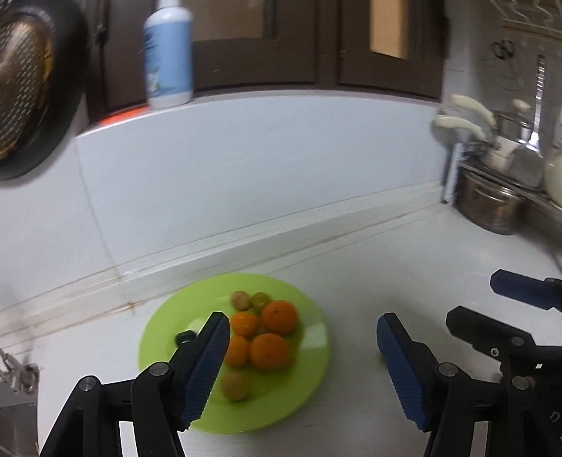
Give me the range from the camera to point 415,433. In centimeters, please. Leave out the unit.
17.4

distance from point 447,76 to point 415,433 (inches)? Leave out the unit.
29.3

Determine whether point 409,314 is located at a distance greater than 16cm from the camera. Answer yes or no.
yes

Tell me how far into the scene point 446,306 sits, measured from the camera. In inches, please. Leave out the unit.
12.3

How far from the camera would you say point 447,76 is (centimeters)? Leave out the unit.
50.9

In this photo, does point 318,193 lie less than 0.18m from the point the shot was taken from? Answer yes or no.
no

